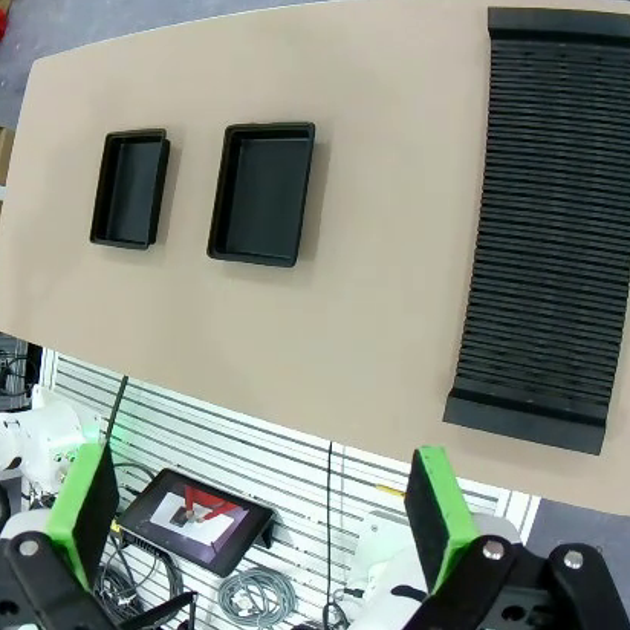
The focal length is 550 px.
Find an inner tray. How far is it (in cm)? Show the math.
Location: (262, 187)
Endpoints: (251, 262), (271, 124)
Size in pixels = √((271 − 251)² + (262 − 124)²) = 139 px
Physical size ≈ 19.0 cm
Depth = focal length × physical size ÷ size in pixels = 550 × 19.0 ÷ 139 = 75.2 cm
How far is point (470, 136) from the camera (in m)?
0.595
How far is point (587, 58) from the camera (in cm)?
49.4
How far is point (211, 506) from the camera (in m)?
0.893
